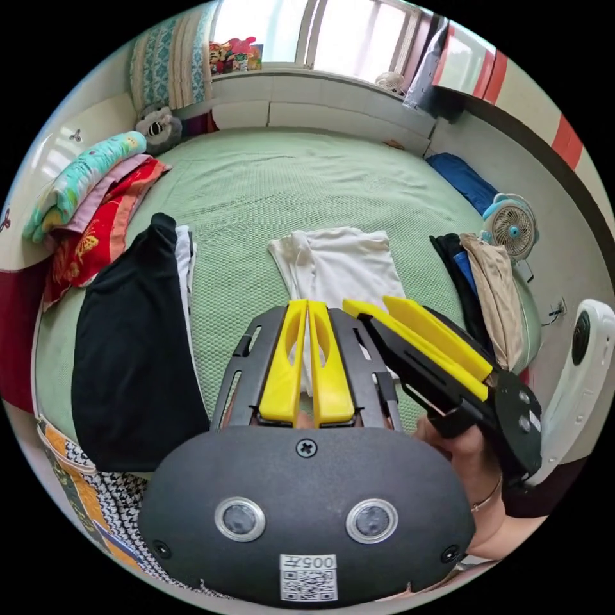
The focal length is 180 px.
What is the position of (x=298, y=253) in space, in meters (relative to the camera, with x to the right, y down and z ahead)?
(-0.024, -0.113, 0.344)

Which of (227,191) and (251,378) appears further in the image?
(227,191)

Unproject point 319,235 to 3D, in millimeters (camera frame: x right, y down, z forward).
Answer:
(21, -165, 374)

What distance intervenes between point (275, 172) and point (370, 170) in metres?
0.43

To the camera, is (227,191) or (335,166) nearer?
(227,191)

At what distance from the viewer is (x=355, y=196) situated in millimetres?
479

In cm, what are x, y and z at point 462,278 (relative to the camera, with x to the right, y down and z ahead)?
(37.9, -7.9, 34.9)

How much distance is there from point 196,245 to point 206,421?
33.5 centimetres

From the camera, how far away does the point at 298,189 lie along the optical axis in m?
0.46

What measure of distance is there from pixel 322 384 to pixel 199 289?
1.023ft

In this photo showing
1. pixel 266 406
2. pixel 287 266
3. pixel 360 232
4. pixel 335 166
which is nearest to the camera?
pixel 266 406

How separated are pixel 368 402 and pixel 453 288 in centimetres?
48.1

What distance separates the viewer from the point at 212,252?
1.077 ft

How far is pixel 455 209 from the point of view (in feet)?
2.02

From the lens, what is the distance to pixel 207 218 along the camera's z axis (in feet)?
1.22

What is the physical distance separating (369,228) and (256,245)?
28.2 centimetres

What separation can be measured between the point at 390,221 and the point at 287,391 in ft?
1.74

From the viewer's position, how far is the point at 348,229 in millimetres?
391

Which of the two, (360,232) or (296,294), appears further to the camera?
(360,232)

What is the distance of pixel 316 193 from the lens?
45.9cm

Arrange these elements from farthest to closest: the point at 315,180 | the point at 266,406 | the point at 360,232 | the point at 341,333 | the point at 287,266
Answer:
the point at 315,180 > the point at 360,232 > the point at 287,266 > the point at 341,333 > the point at 266,406

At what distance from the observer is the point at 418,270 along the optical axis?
15.12 inches

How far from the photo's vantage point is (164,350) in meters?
0.20
